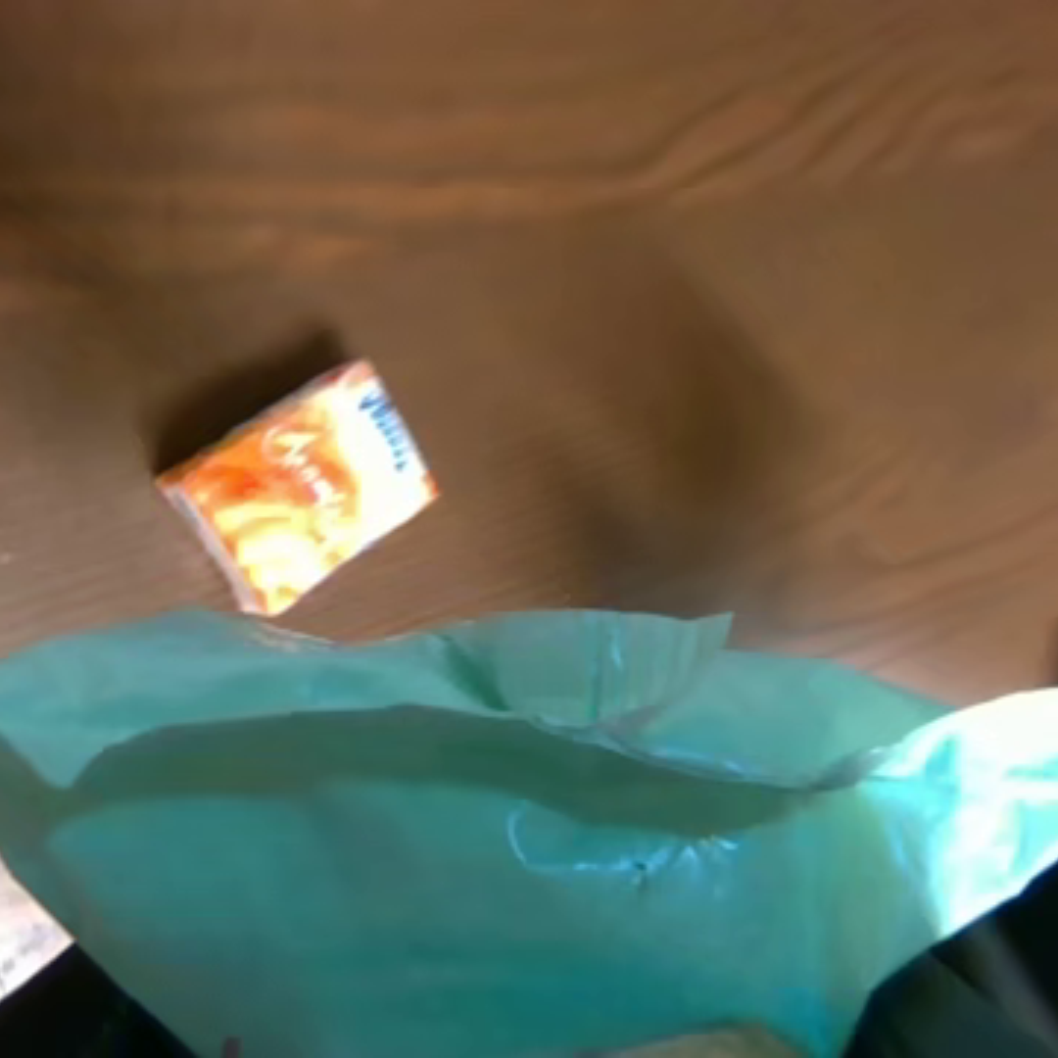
Prompt: If someone said the teal wipes pack near (351, 871) is nearer the camera than the small orange tissue pack near (312, 483), would they be wrong or right?
Response: right

Prompt: Under the rule 'ignore the small orange tissue pack near (312, 483) unless it is the nearer of it and the teal wipes pack near (351, 871) to the lens', is the small orange tissue pack near (312, 483) ignored?
Response: yes

